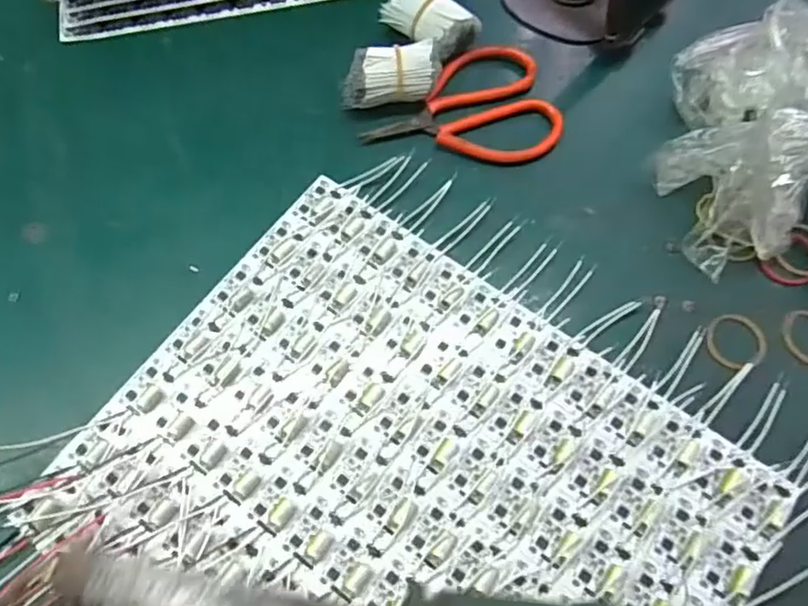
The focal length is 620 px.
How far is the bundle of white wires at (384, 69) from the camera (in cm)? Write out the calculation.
Edge pixels: (343, 81), (441, 68)
Real span ≈ 5.9 cm
Span in pixels = √((441 − 343)² + (81 − 68)²) = 99 px
Distance = focal length × real span / span in pixels = 620 × 5.9 / 99 = 36.9 cm
